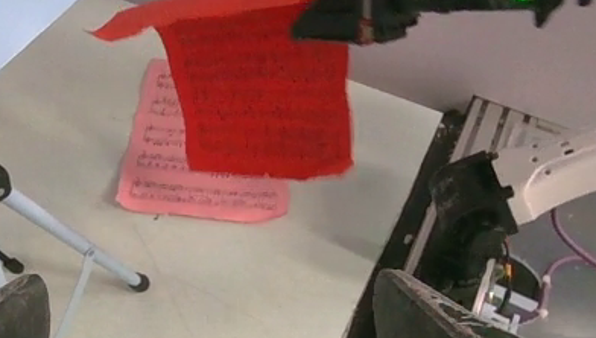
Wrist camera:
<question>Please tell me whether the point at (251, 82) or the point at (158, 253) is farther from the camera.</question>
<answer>The point at (158, 253).</answer>
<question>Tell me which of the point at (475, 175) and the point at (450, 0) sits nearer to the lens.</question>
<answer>The point at (450, 0).</answer>
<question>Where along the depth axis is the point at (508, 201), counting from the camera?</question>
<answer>0.641m.</answer>
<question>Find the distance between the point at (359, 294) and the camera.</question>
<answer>0.731m.</answer>
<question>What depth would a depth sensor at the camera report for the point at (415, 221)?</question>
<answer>0.815m.</answer>
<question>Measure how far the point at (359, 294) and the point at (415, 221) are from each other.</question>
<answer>0.134m.</answer>
